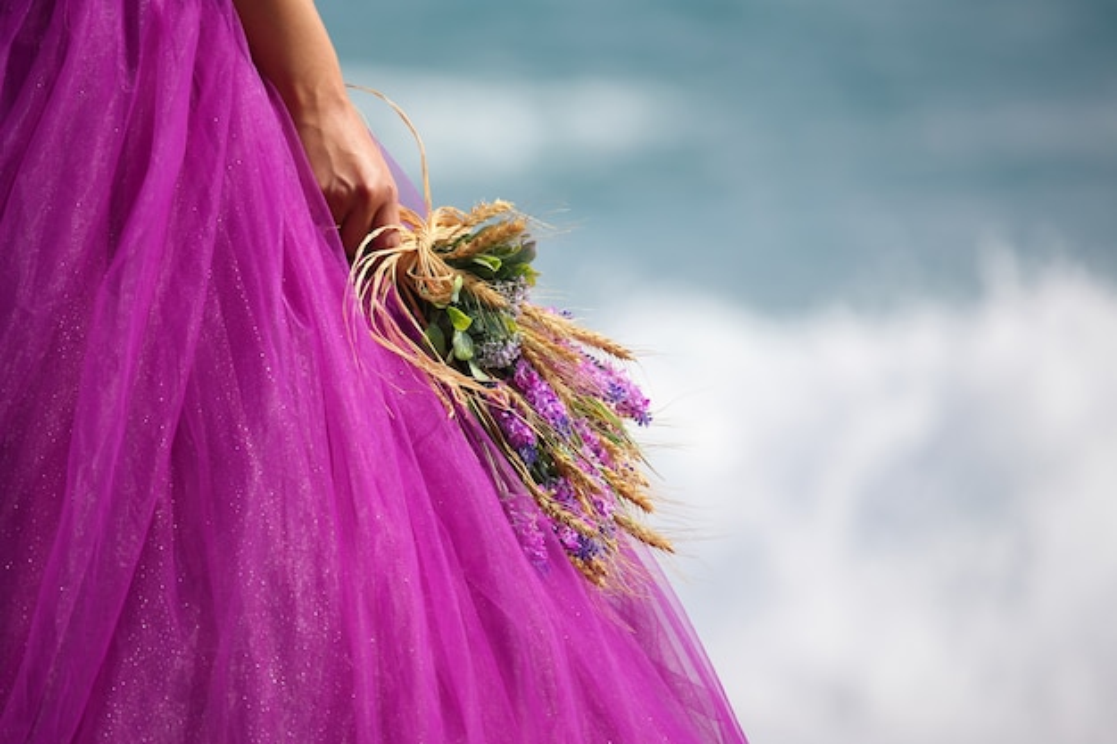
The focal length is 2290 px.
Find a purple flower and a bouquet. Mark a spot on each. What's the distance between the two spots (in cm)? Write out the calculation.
Purple flower: at (541, 396), depth ≈ 180.0 cm
Bouquet: at (516, 370), depth ≈ 181.0 cm
Offset across the image ≈ 2.9 cm
Depth offset = 181.0 - 180.0 = 1.0 cm
Distance = √(offset across the image² + depth offset²) = √(2.9² + 1.0²) = 3.1 cm
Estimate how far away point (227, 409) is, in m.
1.597
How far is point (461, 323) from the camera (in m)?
1.774
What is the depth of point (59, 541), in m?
1.532
